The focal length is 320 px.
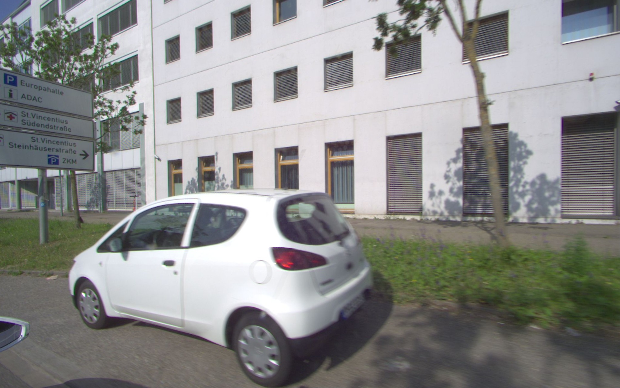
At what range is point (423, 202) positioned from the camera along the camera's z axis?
11.7 metres

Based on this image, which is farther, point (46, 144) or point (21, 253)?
point (46, 144)

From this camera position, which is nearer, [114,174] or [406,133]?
[406,133]

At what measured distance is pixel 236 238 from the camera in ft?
8.55

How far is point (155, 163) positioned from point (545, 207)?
1988 centimetres

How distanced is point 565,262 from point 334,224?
4175mm

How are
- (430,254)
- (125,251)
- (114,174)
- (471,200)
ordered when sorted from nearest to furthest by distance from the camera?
1. (125,251)
2. (430,254)
3. (471,200)
4. (114,174)

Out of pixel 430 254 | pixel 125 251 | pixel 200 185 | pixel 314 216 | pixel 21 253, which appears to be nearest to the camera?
pixel 314 216

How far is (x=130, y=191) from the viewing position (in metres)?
21.8

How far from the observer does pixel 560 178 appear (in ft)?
31.4

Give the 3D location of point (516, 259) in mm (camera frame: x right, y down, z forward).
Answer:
(2983, 820, 4586)

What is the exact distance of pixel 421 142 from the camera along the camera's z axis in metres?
12.1

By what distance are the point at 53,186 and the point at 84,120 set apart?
28.2 meters

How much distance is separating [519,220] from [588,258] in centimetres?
685

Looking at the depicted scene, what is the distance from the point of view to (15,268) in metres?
6.75

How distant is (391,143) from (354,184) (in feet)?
6.93

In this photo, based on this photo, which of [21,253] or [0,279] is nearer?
[0,279]

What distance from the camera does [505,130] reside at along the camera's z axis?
1078 centimetres

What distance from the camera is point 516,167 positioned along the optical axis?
10.1m

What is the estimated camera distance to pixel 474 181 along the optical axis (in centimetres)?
1098

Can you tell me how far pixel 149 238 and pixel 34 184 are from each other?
40.9 meters

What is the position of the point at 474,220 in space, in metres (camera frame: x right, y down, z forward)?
(5.57, 0.66, 10.76)

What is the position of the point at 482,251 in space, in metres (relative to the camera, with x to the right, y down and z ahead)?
(2.96, 0.85, 5.44)
